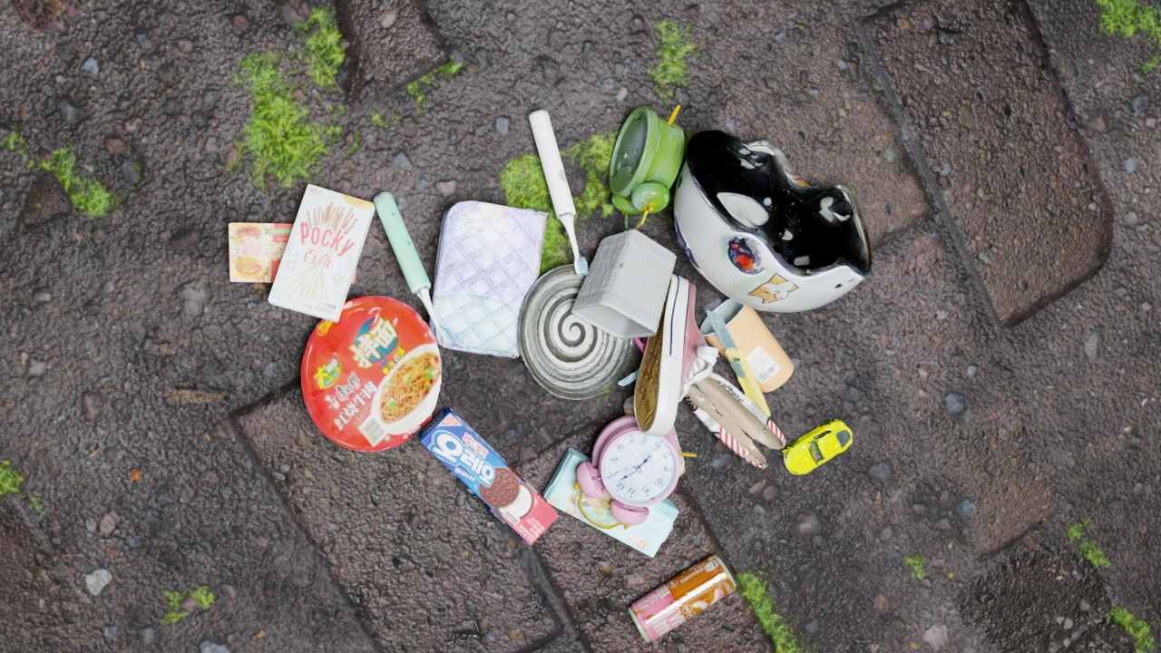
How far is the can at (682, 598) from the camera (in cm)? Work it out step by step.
Opposite edges: (636, 626), (728, 568)
Physical span parallel to the image plane ≈ 15.1 cm
Apparent span = √((728 - 636)² + (626 - 568)²) = 109 px
Focal length ≈ 830 px
Distance = focal length · physical span / apparent span = 830 · 15.1 / 109 = 115.0 cm
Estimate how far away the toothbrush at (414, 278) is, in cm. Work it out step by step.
Opposite edges: (379, 193), (445, 344)
Physical span parallel to the image plane ≈ 20.5 cm
Apparent span = √((445 - 379)² + (344 - 193)²) = 165 px
Distance = focal length · physical span / apparent span = 830 · 20.5 / 165 = 103.1 cm
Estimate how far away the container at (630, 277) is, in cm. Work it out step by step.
Opposite edges: (649, 237), (608, 333)
Physical span parallel to the image plane ≈ 13.4 cm
Apparent span = √((649 - 608)² + (333 - 237)²) = 104 px
Distance = focal length · physical span / apparent span = 830 · 13.4 / 104 = 106.9 cm
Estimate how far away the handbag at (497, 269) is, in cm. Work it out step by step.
Opposite edges: (498, 204), (476, 354)
Physical span parallel to the image plane ≈ 19.5 cm
Apparent span = √((498 - 476)² + (354 - 204)²) = 152 px
Distance = focal length · physical span / apparent span = 830 · 19.5 / 152 = 106.5 cm
